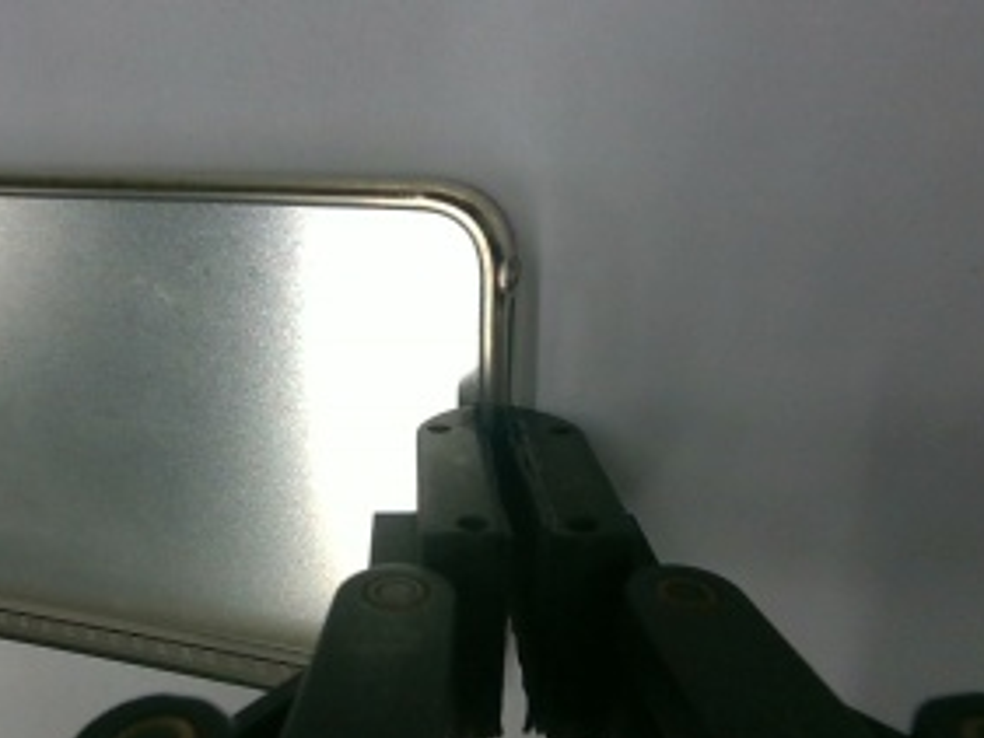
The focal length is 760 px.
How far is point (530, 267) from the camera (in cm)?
9.5
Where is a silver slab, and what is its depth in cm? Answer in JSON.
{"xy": [187, 351], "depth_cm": 11.3}
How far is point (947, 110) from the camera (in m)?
0.08
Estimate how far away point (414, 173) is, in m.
0.10
